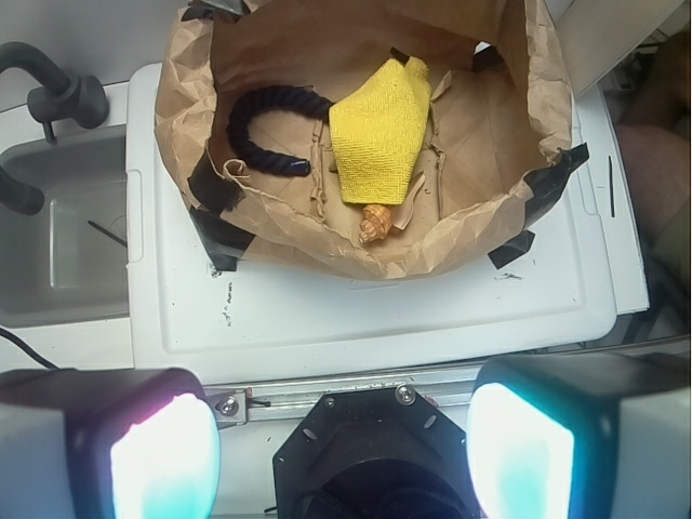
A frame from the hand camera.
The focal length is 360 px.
Estimate depth: the small orange spiral seashell at [376, 225].
Answer:
The distance from the camera to the small orange spiral seashell at [376, 225] is 280 mm.
In the actual world, the small orange spiral seashell at [376, 225] is how far from the rough triangle at [381, 147]?
Answer:
In the real scene, the small orange spiral seashell at [376, 225] and the rough triangle at [381, 147] are separated by 59 mm, point to point.
The point at [531, 34] from the point at [260, 343], distance?
Answer:
The Euclidean distance from the point at [531, 34] to the point at [260, 343] measures 281 mm.
Distance between the point at [228, 291] and the point at [260, 154] please
Answer:
The point at [228, 291] and the point at [260, 154] are 118 mm apart.
Need the farther of the point at [531, 34] and the rough triangle at [381, 147] from the camera.
Answer:
Out of the point at [531, 34] and the rough triangle at [381, 147], the one further from the camera is the rough triangle at [381, 147].
What depth would a depth sensor at the camera report for the point at [260, 343]?
Answer:
From the viewpoint of this photo, the point at [260, 343] is 292 mm away.
Estimate how far from the lens the point at [414, 120] is.
Answer:
The point at [414, 120] appears at a camera distance of 268 mm.
Give an estimate of the distance between the point at [414, 120] and the point at [293, 74].
Answer:
The point at [414, 120] and the point at [293, 74] are 117 mm apart.
